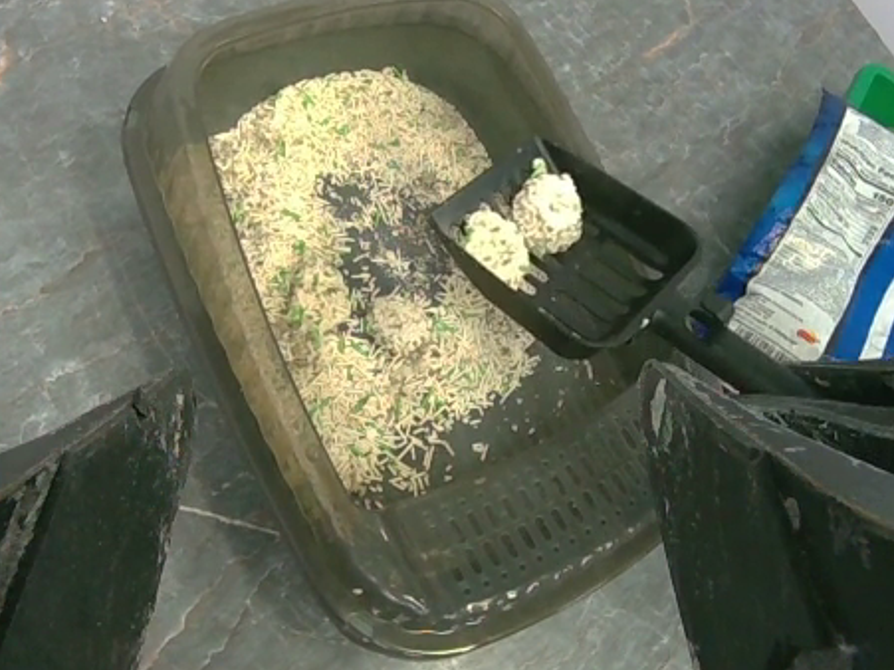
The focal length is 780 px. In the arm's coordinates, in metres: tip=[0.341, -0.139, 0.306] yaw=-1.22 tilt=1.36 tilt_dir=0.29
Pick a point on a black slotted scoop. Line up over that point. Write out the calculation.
Black slotted scoop: pixel (587, 296)
Spot straight below the gripper: (278, 581)
Error right in the image ≈ 0.131 m
Error up in the image ≈ 0.123 m
Image right, in the arm's axes = (cos(yaw), sin(yaw)) = (cos(-1.22), sin(-1.22)) = (0.344, -0.939)
Image up, in the arm's axes = (-sin(yaw), cos(yaw)) = (0.939, 0.344)
Move = error right × image right + error up × image up = 0.131 × (0.344, -0.939) + 0.123 × (0.939, 0.344) = (0.161, -0.081) m
New position = tip + move = (0.341, -0.139) + (0.161, -0.081) = (0.502, -0.220) m
Distance to move = √(0.161² + (-0.081)²) = 0.180 m
Lined up to begin with (within 0.02 m)? 0.180 ≥ 0.02, so no
